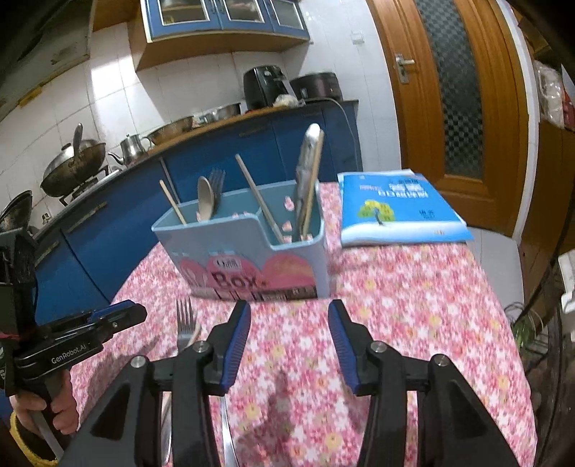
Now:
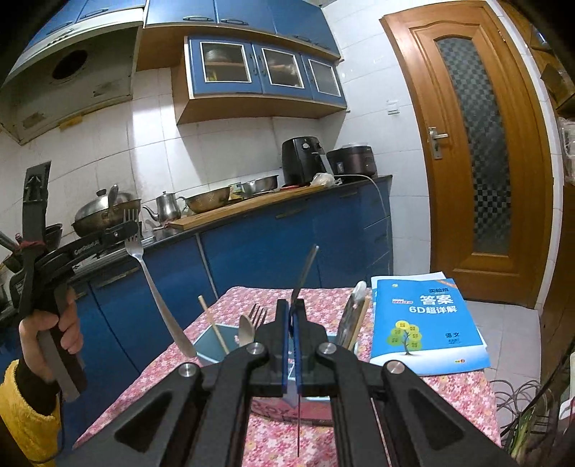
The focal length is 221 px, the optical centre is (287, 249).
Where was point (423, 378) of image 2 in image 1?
[402, 246]
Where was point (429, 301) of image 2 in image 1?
[399, 188]
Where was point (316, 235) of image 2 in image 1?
[282, 153]
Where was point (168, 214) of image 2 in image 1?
[133, 155]
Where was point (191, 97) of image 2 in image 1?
[149, 41]
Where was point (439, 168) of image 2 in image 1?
[406, 92]
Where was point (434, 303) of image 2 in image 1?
[404, 189]
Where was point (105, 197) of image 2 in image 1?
[70, 147]
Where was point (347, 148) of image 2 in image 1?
[310, 75]
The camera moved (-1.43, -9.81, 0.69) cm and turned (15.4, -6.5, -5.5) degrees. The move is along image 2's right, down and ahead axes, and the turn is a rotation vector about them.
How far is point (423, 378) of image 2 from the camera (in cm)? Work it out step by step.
Same point in image 1: (402, 246)
Lens distortion: too large to triangulate
Depth by eye: about 22.1 cm
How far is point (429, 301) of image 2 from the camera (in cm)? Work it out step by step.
Same point in image 1: (399, 188)
Lens distortion: too large to triangulate
Depth by eye: about 36.7 cm
